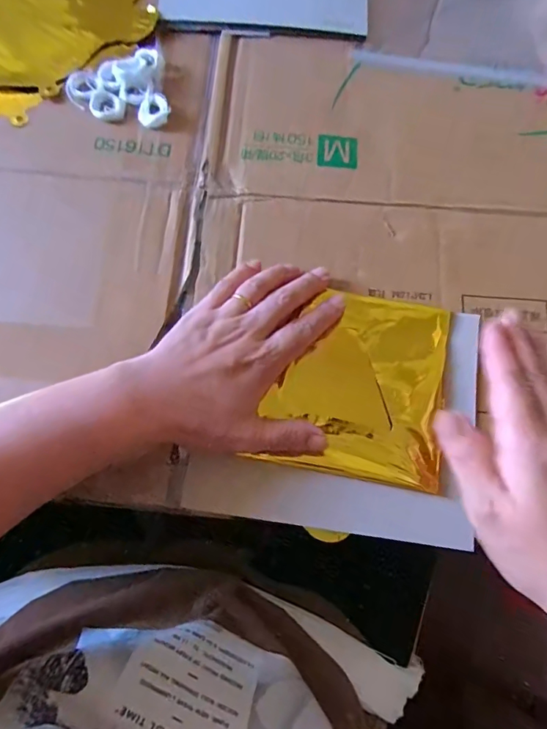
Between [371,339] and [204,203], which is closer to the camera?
[371,339]

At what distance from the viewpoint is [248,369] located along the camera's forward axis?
0.933 ft

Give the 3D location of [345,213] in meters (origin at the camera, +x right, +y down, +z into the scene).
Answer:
(0.058, -0.120, 0.363)

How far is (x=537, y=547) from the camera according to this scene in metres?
0.212

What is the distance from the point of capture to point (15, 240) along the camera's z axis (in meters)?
0.346

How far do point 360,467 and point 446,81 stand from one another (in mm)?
362

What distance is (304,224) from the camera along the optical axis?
35.5cm

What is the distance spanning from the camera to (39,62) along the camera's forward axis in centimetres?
42.6

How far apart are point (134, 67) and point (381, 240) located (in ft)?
0.847

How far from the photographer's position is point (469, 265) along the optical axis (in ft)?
1.153

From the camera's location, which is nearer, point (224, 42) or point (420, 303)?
point (420, 303)

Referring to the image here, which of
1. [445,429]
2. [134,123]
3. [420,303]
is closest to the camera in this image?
[445,429]

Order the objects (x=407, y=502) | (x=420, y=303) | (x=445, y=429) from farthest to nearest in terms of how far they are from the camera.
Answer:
(x=420, y=303) > (x=407, y=502) > (x=445, y=429)

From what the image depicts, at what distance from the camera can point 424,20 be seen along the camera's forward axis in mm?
432

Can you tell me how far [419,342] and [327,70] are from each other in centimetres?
27.3

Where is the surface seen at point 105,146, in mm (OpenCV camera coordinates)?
(-141, -183, 381)

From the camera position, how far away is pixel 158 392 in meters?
0.270

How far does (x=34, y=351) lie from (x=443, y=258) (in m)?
0.318

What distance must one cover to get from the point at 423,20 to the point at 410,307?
30.2 centimetres

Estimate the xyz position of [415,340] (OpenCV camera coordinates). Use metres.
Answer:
(0.103, -0.017, 0.329)

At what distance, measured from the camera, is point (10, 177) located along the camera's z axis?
0.364 metres

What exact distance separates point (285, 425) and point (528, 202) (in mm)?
270

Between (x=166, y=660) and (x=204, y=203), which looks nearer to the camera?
(x=166, y=660)
